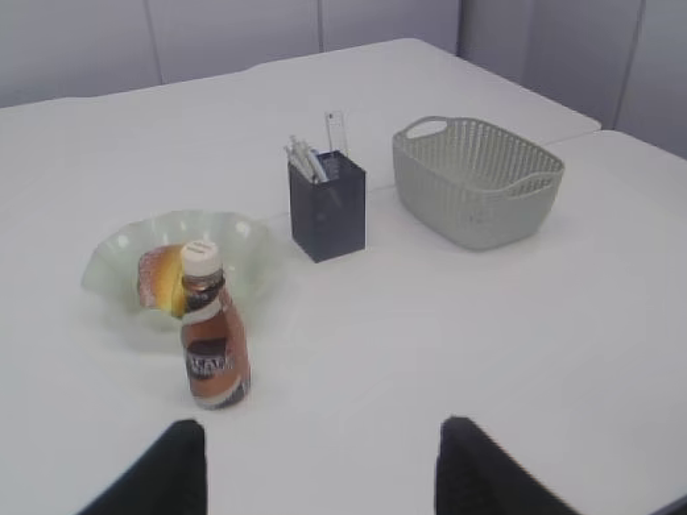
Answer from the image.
**How wide does the hand have to open to take the bottle? No need to be exact.**
5 centimeters

**How far from the camera would you say the bottle is? No need to be exact.**
55 centimeters

